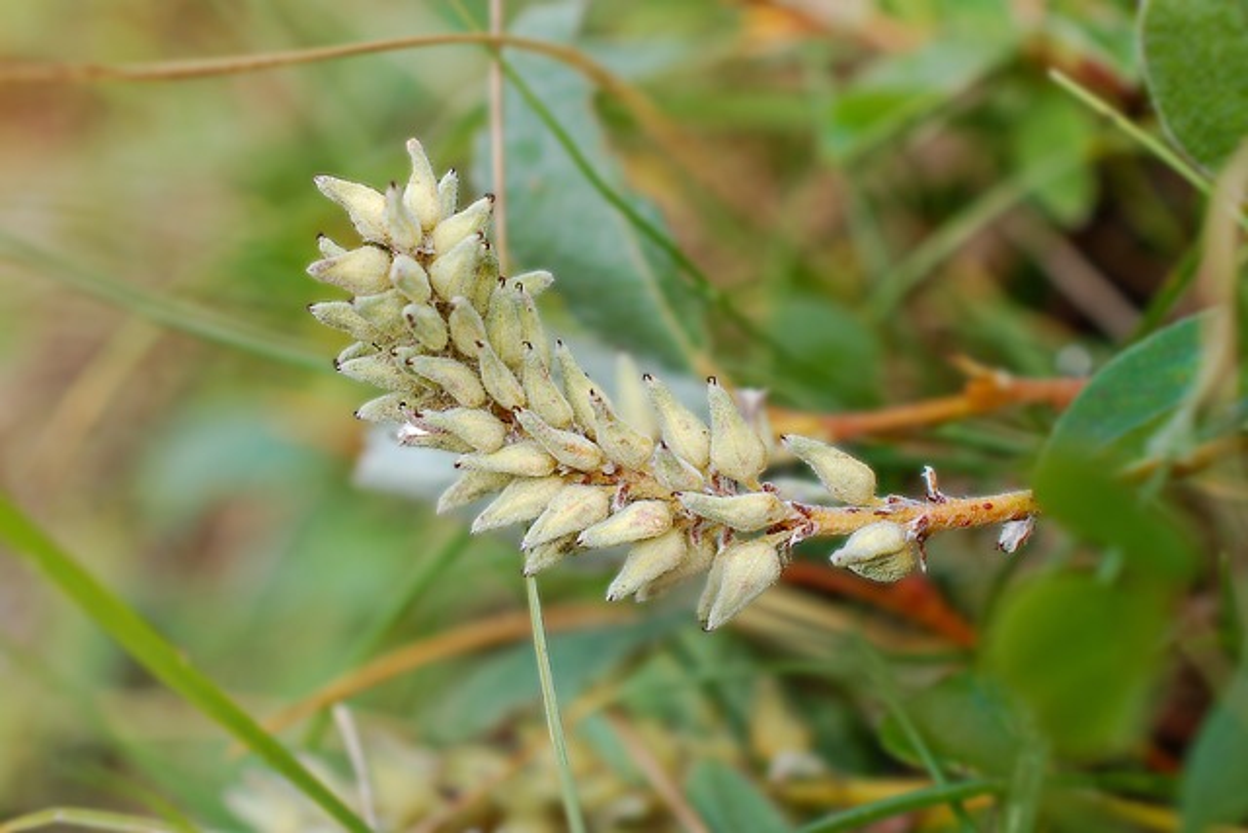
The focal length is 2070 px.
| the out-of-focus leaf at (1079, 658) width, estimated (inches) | 0.4 |
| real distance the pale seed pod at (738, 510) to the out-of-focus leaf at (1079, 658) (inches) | 1.1 |
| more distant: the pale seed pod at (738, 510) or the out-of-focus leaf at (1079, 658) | pale seed pod |
